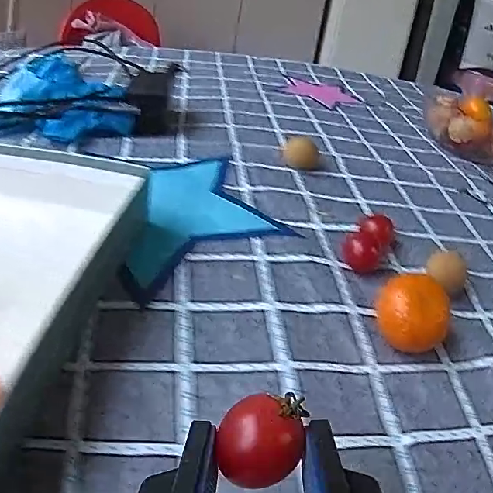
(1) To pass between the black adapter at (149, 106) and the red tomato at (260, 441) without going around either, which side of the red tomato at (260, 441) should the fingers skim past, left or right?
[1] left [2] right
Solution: 1
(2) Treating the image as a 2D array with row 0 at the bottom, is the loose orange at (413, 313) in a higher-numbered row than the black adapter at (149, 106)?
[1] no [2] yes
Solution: 1
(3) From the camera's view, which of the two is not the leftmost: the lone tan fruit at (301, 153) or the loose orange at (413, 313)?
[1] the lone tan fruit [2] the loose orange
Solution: 2
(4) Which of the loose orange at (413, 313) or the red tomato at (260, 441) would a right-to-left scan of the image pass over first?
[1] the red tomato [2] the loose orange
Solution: 2
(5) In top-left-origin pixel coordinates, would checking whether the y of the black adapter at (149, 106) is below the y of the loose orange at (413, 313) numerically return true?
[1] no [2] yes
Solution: 2
